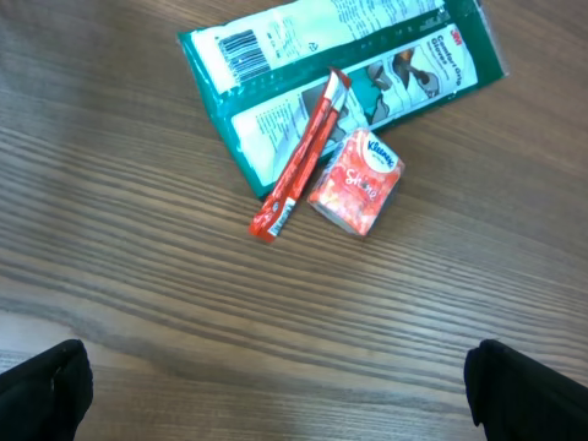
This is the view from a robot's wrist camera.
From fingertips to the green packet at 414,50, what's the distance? Right now, the green packet at 414,50 is 34.7 cm from the gripper tips.
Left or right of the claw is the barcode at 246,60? The lateral correction needed for the barcode at 246,60 is to the left.
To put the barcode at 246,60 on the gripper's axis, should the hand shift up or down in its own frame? In the gripper's frame, pointing straight at the barcode at 246,60 requires the gripper to move up.
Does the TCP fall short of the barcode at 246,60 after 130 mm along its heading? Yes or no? yes
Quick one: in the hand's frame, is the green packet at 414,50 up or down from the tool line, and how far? The up/down offset of the green packet at 414,50 from the tool axis, in the gripper's own frame, is 5.3 cm up.
